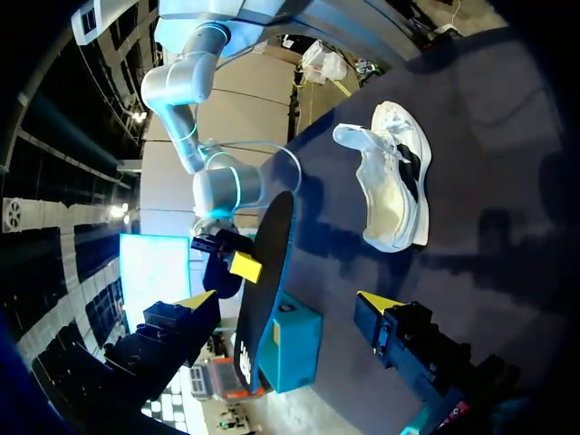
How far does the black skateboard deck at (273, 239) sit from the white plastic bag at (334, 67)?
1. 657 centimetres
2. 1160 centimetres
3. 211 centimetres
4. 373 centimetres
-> 3. 211 centimetres
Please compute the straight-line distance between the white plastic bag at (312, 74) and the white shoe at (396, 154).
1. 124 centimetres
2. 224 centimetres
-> 2. 224 centimetres
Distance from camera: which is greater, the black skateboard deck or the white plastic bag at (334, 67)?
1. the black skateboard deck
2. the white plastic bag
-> 2. the white plastic bag
